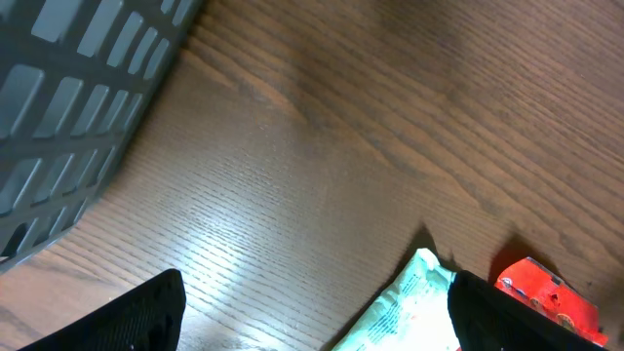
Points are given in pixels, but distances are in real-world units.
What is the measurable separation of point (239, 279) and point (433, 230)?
166 millimetres

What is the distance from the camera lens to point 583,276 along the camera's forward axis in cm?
28.1

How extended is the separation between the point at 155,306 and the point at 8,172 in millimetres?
85

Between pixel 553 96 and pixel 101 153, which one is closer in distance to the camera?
pixel 101 153

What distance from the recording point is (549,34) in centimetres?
25.6

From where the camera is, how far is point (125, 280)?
253 millimetres

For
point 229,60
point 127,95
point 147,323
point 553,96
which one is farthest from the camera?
point 553,96

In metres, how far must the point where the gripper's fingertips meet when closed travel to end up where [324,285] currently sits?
0.18

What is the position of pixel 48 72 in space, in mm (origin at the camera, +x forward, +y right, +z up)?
(107, -91, 35)

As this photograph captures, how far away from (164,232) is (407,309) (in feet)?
0.66

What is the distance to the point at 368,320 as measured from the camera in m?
0.25

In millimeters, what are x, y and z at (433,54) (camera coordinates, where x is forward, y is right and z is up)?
(251, 95, 97)

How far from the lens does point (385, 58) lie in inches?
9.81

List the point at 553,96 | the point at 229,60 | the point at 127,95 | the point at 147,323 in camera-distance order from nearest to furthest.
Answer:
the point at 147,323, the point at 127,95, the point at 229,60, the point at 553,96

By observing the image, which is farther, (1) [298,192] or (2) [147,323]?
(1) [298,192]

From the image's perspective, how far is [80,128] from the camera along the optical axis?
144 mm

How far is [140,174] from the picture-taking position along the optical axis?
0.803 ft

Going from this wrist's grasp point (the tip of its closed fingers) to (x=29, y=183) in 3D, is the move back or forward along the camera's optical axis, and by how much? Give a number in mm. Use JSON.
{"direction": "forward", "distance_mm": 34}

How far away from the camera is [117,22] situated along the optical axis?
0.13 m

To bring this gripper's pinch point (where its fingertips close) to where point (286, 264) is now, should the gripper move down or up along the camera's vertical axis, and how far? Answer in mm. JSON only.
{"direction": "down", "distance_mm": 39}

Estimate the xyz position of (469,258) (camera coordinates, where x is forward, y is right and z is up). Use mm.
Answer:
(271, 134, -72)

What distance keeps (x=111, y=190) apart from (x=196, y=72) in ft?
0.37

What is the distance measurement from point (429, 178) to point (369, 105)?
0.08 metres

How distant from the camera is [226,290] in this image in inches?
10.21

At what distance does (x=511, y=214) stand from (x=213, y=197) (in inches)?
9.87

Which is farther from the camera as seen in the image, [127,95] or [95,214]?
[95,214]

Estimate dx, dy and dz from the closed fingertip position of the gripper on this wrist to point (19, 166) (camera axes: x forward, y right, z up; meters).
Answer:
(0.022, -0.110, 0.037)
